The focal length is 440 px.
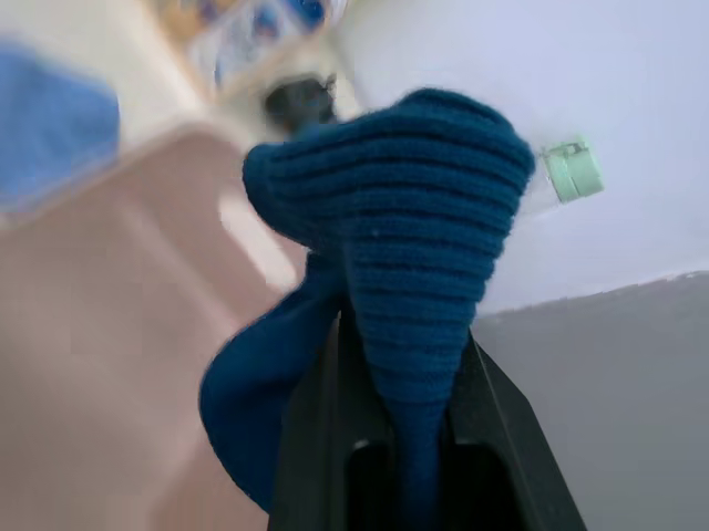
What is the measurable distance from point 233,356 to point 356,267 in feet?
0.16

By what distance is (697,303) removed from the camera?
0.53m

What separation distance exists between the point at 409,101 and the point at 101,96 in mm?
276

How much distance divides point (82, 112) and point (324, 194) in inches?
10.18

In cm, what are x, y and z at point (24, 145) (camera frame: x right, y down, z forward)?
(-17.8, -6.5, 22.9)

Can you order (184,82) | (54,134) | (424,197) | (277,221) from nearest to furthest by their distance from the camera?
1. (424,197)
2. (277,221)
3. (54,134)
4. (184,82)

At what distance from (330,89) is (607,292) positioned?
0.48m

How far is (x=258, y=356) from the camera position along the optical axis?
0.10 metres

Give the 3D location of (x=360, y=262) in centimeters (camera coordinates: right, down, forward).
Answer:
(0.1, 0.0, 6.2)

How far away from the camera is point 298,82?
363 millimetres

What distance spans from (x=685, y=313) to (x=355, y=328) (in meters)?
0.61

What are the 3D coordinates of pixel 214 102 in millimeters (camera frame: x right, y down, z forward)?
(-115, -133, 352)

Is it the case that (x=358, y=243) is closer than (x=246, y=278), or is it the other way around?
(x=358, y=243)

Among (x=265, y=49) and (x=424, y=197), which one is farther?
(x=265, y=49)

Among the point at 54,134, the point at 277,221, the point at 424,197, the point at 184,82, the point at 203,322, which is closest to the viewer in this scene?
the point at 424,197

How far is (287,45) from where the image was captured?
1.011 ft

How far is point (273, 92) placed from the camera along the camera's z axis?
0.36m

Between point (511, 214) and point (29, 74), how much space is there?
29.3 cm

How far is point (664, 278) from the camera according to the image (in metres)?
0.58

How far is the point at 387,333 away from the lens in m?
0.06

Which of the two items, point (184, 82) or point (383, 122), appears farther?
point (184, 82)

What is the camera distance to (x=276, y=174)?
0.08 m

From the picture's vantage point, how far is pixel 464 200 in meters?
0.06
